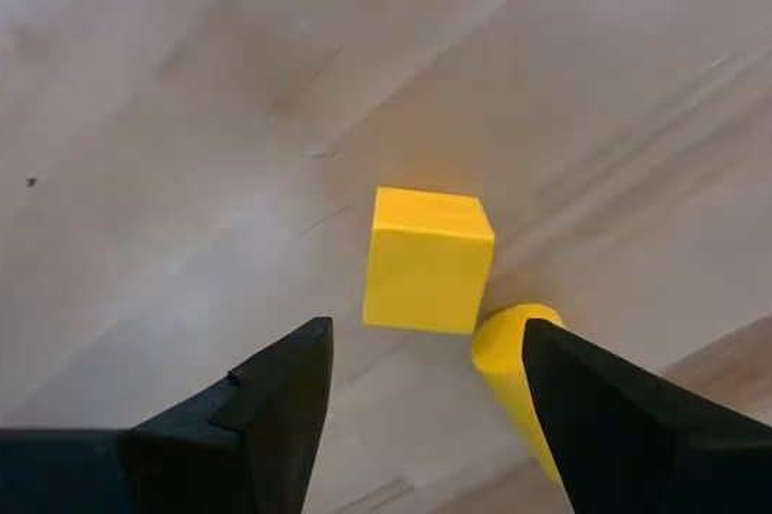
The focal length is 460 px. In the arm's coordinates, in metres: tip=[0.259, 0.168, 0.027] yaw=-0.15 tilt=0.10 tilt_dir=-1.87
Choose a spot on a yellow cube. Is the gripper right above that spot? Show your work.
Yellow cube: at (428, 263)
Going straight down, the gripper lands at: (434, 312)
Error right in the image ≈ -0.002 m
Error up in the image ≈ 0.015 m
Image right, in the arm's axes = (cos(yaw), sin(yaw)) = (cos(-0.15), sin(-0.15)) = (0.989, -0.149)
Image up, in the arm's axes = (-sin(yaw), cos(yaw)) = (0.149, 0.989)
Move = error right * image right + error up * image up = -0.002 * (0.989, -0.149) + 0.015 * (0.149, 0.989) = (0.000, 0.015) m
New position = tip + move = (0.259, 0.168) + (0.000, 0.015) = (0.259, 0.183) m
Distance to move = sqrt(0.000^2 + 0.015^2) = 0.015 m
Lined up (within 0.02 m)? 0.015 < 0.02, so yes
